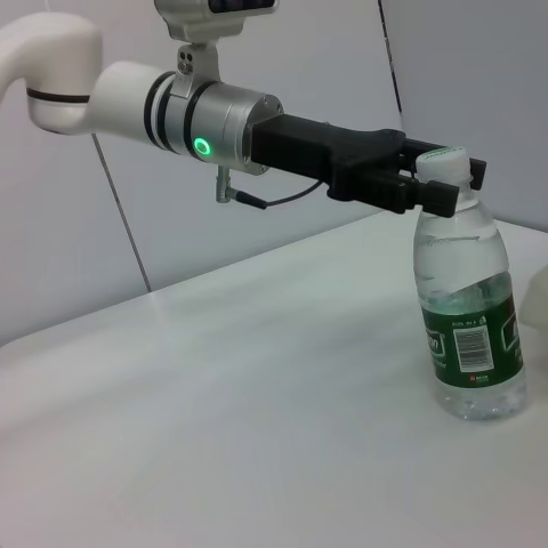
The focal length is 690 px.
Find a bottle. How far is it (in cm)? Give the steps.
Location: (461, 262)
Endpoints: (442, 149), (487, 419)
Size in pixels = sqrt((487 - 442)**2 + (419 - 149)**2) = 274 px
Real size ~ 18.4 cm
Distance from the camera = focal length * real size / size in pixels = 690 * 18.4 / 274 = 46.3 cm
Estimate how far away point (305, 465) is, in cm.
46.8
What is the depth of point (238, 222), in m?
0.95
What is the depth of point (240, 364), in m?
0.64
